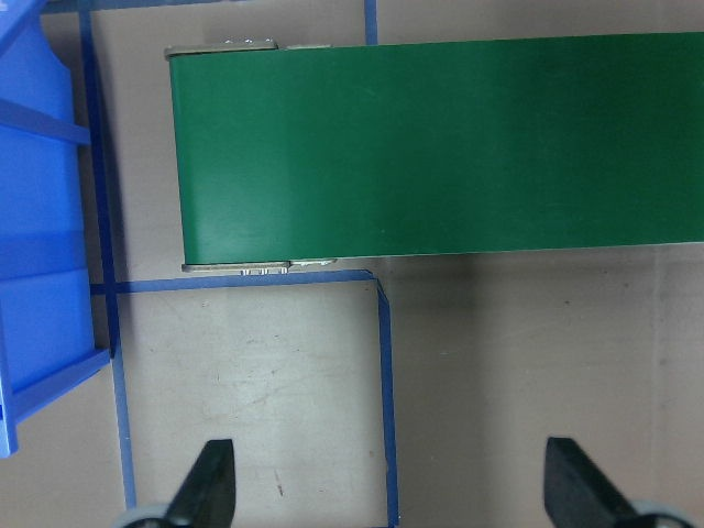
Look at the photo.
range to the bin located at column 39, row 220 from gripper tips: 13.4 in
L/R offset from the jaws to the belt located at column 440, row 144: 1.9 in right
Image up/down needed from the tool axis for the belt located at column 440, row 144: up
fingertip plane to the belt located at column 440, row 144: 8.8 in
